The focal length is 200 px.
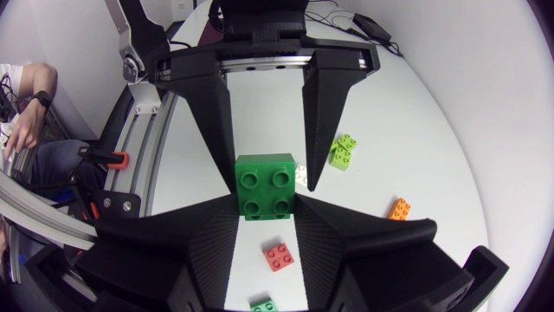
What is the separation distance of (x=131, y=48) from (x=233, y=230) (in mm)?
286

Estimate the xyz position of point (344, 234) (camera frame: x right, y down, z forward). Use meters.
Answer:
(0.019, 0.023, 0.044)

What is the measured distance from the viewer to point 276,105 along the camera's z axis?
0.408 m

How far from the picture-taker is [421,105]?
0.513 meters

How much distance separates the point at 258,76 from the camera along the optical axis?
456 mm

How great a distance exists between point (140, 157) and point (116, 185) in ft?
0.203

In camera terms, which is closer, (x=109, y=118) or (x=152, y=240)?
(x=152, y=240)

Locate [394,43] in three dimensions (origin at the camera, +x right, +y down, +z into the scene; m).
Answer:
(0.626, -0.513, 0.746)

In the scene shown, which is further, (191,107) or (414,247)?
(191,107)

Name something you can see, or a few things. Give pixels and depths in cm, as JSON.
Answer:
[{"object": "green brick", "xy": [265, 187], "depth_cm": 11.2}]

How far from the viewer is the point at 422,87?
0.594 m

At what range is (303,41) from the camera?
107 millimetres

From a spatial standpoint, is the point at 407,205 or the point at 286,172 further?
the point at 407,205

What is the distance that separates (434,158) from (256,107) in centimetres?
47.9

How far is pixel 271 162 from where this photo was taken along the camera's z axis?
0.359 feet

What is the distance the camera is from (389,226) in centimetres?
4.5

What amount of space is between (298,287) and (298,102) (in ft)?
1.157

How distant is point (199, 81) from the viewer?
0.327 ft
